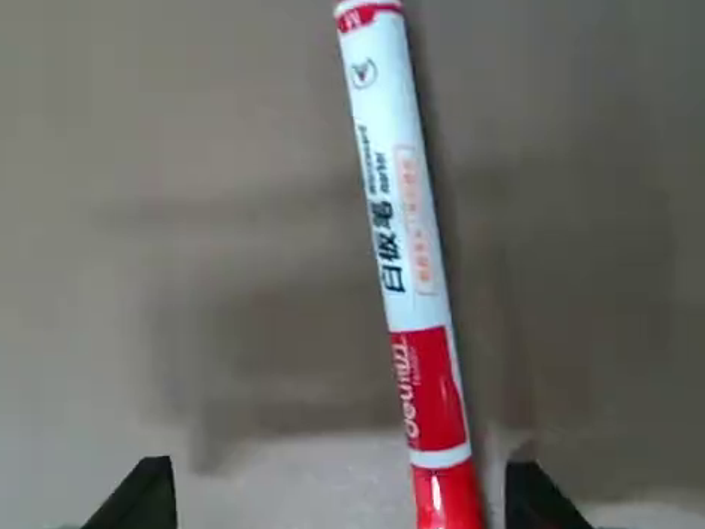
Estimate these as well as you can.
the depth at point x=446, y=82? Round it. Spell it out. Answer: thirteen centimetres
Depth of point x=102, y=485 from the viewer? Round it. Spell it out. Answer: seventeen centimetres
depth from camera for point x=327, y=428
Round it. Spell it out. Answer: fifteen centimetres
Calculate the distance from point x=446, y=82 to point x=647, y=257. Round it. Spell it out. Answer: six centimetres
